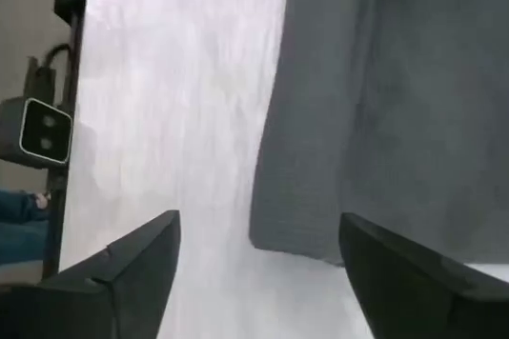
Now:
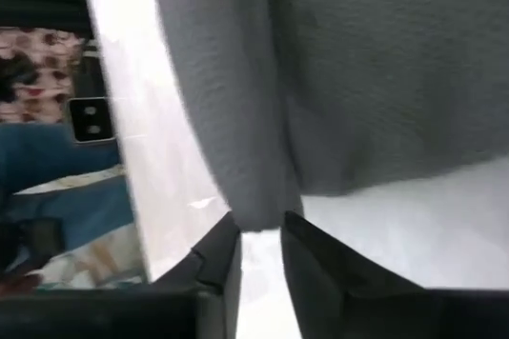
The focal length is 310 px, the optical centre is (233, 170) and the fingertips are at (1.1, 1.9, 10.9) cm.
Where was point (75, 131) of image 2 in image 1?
[23, 139]
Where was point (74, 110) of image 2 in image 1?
[30, 115]
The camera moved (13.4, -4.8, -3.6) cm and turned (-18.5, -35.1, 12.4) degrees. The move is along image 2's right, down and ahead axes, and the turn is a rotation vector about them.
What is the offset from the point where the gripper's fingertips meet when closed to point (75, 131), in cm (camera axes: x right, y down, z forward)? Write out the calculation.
Match in image 1: (23, 139)
Lens distortion: small
With the camera's turn undone = (23, 139) rotated by (18.5, 35.1, -12.4) degrees = (221, 67)
Shift in x = 221 − 75 = 146 px
Pixels from centre = 221 − 233 = -12 px
Depth = (focal length × move right − pixels from centre × move ahead) ÷ shift = (310 × 13.4 − (-12) × (-3.6)) ÷ 146 = (4154 − 43.2) ÷ 146 = 4110.8 ÷ 146 = 28.2 cm
Right of the camera = (x − centre x) × depth ÷ focal length = (75 − 233) × 28.2 ÷ 310 = -14.4 cm
Down from the camera = (y − centre y) × depth ÷ focal length = (131 − 170) × 28.2 ÷ 310 = -3.5 cm
Offset = (right, down, depth) − fingertips = (-14.4, -3.5, 28.2) − (1.1, 1.9, 10.9) = (-15.5, -5.4, 17.3) cm
Would closing now pinch that exact spot? no
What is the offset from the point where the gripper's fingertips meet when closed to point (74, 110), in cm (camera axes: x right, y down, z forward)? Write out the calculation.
Match in image 1: (30, 115)
Lens distortion: small
With the camera's turn undone = (30, 115) rotated by (18.5, 35.1, -12.4) degrees = (220, 44)
Shift in x = 220 − 74 = 146 px
Pixels from centre = 220 − 233 = -13 px
Depth = (focal length × move right − pixels from centre × move ahead) ÷ shift = (310 × 13.4 − (-13) × (-3.6)) ÷ 146 = (4154 − 46.8) ÷ 146 = 4107.2 ÷ 146 = 28.1 cm
Right of the camera = (x − centre x) × depth ÷ focal length = (74 − 233) × 28.1 ÷ 310 = -14.4 cm
Down from the camera = (y − centre y) × depth ÷ focal length = (110 − 170) × 28.1 ÷ 310 = -5.4 cm
Offset = (right, down, depth) − fingertips = (-14.4, -5.4, 28.1) − (1.1, 1.9, 10.9) = (-15.5, -7.3, 17.2) cm
Would closing now pinch that exact spot? no
